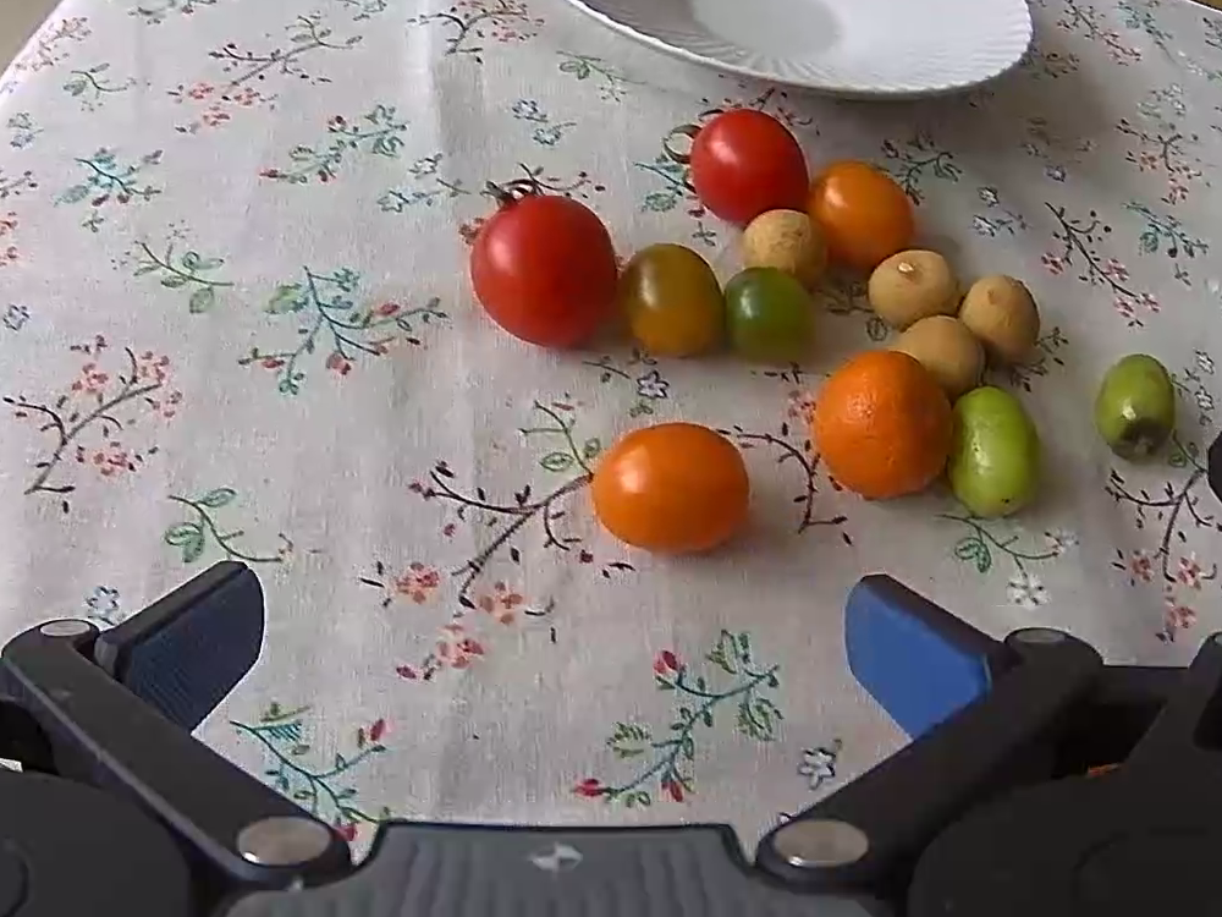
Seen from the camera, in which direction would pushing the large red tomato at x=543, y=268 sideways never bring it nearer to the mandarin at x=882, y=424: left or right?
left
Would a gripper moving from the orange tomato at x=671, y=488 to the mandarin at x=882, y=424 need to go rightward in the frame?
yes
Turn this picture through a full turn: is the ribbed white plate at x=901, y=21 then on the right or left of it?
right
